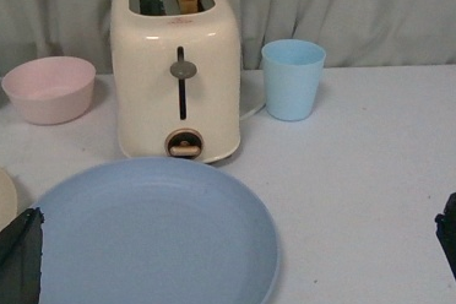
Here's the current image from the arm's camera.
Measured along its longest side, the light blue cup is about 0.104 m.
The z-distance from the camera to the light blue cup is 0.595 m.
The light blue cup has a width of 0.065 m.
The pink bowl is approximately 0.113 m in width.
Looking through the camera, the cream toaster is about 0.454 m away.
